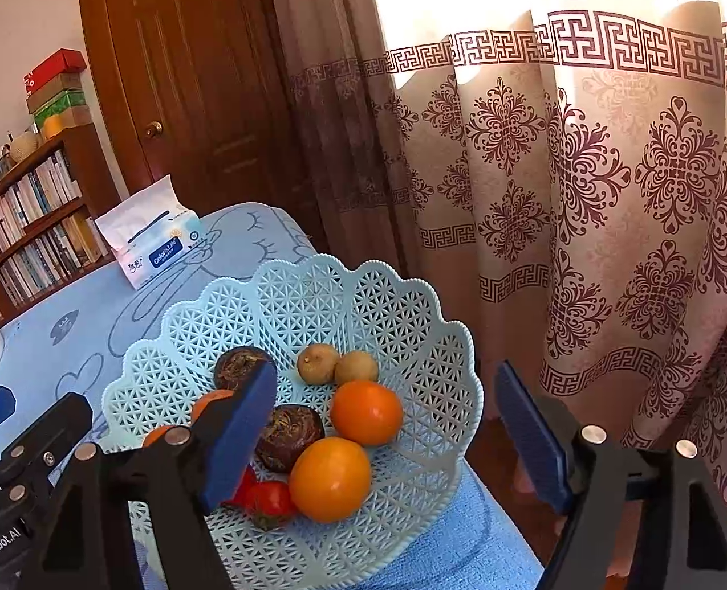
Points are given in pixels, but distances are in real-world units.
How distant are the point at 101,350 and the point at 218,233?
22.3 centimetres

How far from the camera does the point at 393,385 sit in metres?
0.203

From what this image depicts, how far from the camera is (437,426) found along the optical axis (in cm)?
16.0

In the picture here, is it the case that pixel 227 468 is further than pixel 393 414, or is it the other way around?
pixel 393 414

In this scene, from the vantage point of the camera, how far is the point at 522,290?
0.605 meters

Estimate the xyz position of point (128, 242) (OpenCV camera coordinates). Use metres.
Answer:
(-0.311, -0.063, 0.384)

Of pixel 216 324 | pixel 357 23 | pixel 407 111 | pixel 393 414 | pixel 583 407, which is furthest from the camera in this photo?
pixel 357 23

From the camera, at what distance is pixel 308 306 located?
247 millimetres

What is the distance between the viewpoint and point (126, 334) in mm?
310

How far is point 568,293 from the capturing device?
0.324 metres

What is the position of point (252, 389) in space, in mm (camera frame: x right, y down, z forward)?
(-32, 27, 95)

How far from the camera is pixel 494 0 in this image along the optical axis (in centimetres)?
32.7

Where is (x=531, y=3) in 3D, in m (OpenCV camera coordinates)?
(0.196, -0.346, 0.271)

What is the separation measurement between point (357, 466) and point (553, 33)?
33.5cm

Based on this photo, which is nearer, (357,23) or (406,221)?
(357,23)

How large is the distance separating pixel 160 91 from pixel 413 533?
1.489m

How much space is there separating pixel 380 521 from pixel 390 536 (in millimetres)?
17

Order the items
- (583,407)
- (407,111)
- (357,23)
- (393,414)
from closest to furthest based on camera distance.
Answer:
(393,414) < (583,407) < (407,111) < (357,23)

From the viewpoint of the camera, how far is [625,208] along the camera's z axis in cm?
24.8

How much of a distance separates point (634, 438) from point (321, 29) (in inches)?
42.81

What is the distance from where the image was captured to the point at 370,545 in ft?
0.370

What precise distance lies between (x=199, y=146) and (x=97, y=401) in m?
1.229

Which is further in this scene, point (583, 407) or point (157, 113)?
point (157, 113)
